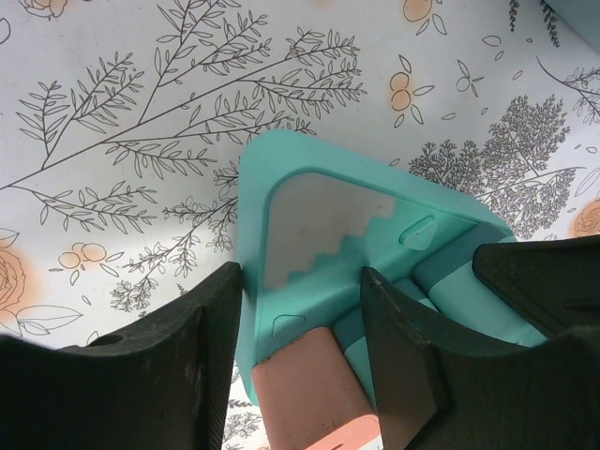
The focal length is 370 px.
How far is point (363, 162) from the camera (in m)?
0.151
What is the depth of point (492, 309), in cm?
13.4
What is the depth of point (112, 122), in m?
0.139
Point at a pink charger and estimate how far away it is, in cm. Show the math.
Location: (315, 407)
Opposite edges: (264, 424), (356, 379)
Size in pixels = √((356 − 264)² + (424 − 379)²) = 102 px
Real size ≈ 3.9 cm
Depth = focal length × real size ÷ size in pixels = 370 × 3.9 ÷ 102 = 14.1 cm
